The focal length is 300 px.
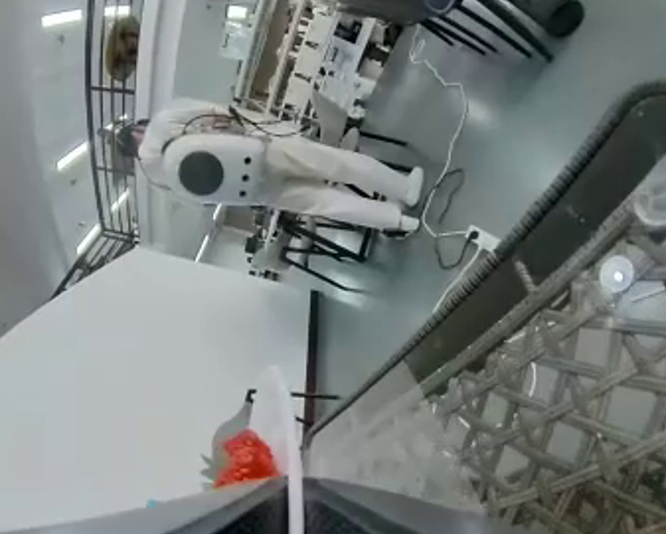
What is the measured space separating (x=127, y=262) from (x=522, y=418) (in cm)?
300.4

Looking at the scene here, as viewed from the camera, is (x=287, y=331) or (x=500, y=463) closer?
(x=500, y=463)

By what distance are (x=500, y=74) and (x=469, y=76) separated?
301mm

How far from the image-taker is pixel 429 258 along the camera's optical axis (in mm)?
1451

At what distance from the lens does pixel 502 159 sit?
1.135 metres

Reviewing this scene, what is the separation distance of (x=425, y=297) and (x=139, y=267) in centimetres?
241.9

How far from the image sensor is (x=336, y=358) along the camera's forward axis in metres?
2.134

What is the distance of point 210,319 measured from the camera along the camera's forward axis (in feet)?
7.568

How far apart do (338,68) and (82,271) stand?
4.546 m

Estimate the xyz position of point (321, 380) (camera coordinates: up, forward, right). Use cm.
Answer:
(-91.0, 228.0, -8.6)

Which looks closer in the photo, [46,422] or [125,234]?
[46,422]

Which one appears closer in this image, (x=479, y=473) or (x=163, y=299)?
(x=479, y=473)

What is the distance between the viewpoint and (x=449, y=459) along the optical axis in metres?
0.193

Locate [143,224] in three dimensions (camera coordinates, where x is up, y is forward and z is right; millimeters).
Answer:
(745, 4109, -2875)

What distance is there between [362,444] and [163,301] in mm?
2422

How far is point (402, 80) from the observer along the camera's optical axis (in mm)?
2560

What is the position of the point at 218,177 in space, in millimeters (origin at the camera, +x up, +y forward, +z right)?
(380, 1172, -458)

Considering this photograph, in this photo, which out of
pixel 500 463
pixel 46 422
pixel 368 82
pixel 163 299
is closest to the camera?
pixel 500 463

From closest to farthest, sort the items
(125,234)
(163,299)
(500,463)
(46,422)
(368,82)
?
(500,463) < (46,422) < (163,299) < (368,82) < (125,234)

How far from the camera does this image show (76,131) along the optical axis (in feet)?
14.986

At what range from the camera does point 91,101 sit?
3072mm

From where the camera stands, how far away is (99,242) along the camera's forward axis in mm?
4140

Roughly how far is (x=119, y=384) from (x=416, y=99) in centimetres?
292.6
